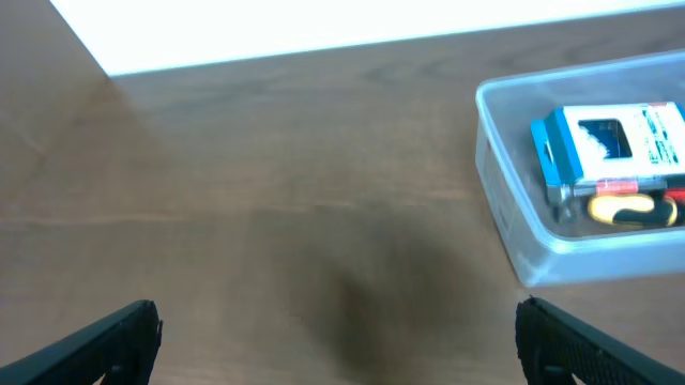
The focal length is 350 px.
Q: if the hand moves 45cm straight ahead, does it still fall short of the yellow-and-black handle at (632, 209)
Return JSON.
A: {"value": false}
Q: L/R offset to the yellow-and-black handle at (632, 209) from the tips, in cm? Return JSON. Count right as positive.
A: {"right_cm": 25.9}
